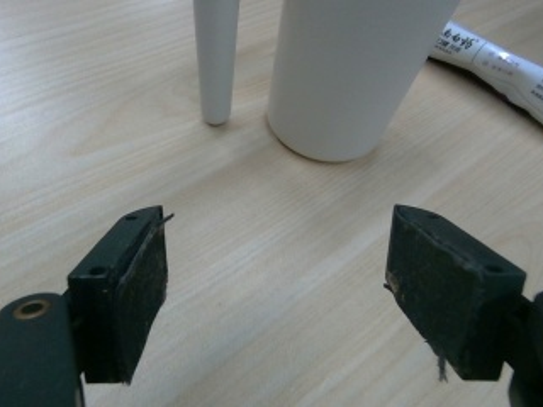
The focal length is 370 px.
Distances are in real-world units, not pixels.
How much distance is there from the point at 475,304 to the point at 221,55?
6.06 inches

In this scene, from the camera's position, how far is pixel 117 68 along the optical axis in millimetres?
237

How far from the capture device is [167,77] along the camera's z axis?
0.239 m

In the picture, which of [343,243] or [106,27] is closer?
[343,243]

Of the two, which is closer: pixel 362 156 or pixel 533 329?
pixel 533 329

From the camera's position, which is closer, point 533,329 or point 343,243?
point 533,329

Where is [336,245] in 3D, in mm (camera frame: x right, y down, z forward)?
(32, 20, 183)

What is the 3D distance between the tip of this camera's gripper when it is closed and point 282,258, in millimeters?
62

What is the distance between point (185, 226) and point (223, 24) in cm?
9.4

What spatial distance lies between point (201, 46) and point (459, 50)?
0.651ft

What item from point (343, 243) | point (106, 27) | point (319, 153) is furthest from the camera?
point (106, 27)

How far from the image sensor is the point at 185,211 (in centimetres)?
18.0

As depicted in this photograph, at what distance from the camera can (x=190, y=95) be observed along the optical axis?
0.231m

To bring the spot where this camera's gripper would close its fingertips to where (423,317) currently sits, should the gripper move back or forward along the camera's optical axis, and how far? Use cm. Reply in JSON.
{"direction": "back", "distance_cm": 2.9}

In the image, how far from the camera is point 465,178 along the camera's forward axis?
22.5cm

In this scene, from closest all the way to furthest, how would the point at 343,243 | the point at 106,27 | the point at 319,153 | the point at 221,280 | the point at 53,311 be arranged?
1. the point at 53,311
2. the point at 221,280
3. the point at 343,243
4. the point at 319,153
5. the point at 106,27

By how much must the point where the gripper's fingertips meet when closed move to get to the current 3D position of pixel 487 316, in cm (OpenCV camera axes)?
(3.7, 1.3, -4.4)

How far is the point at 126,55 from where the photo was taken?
24.7 centimetres

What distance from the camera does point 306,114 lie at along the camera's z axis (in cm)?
19.1

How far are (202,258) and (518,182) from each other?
0.638ft

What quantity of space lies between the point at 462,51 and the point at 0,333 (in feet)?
1.013

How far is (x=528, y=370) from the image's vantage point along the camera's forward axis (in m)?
0.064

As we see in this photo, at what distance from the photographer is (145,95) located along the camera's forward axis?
225 mm

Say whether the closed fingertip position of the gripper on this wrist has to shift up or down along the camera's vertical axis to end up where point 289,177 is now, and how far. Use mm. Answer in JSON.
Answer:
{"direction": "up", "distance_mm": 22}

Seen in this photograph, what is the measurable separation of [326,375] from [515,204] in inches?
6.06

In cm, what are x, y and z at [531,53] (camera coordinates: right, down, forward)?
(22.6, -13.1, 33.2)

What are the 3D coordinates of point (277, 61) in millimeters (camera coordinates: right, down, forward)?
(3, -73, 191)
